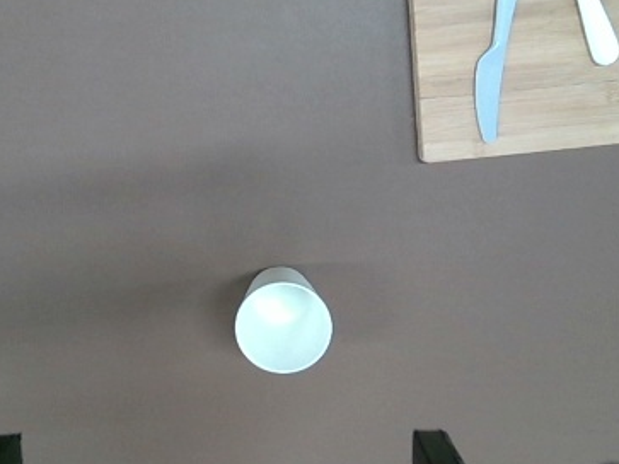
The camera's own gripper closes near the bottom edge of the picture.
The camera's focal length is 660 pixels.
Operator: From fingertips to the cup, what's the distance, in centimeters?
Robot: 37.8 cm
